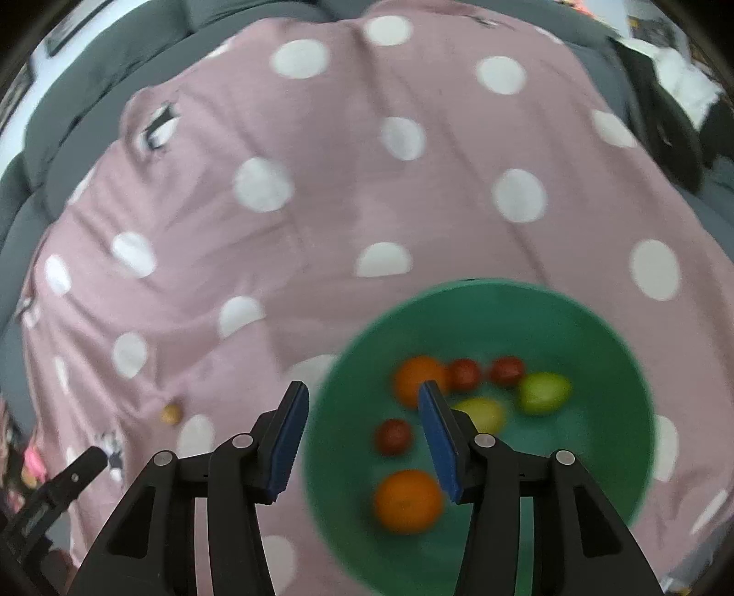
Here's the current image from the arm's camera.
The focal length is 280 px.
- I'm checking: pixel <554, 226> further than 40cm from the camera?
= No
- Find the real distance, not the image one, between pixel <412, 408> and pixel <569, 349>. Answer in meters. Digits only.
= 0.127
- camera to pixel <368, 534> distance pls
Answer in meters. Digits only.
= 0.138
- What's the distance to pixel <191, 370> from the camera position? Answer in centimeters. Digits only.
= 30.0
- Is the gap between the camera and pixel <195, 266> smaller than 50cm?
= Yes
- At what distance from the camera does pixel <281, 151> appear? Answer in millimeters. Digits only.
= 278
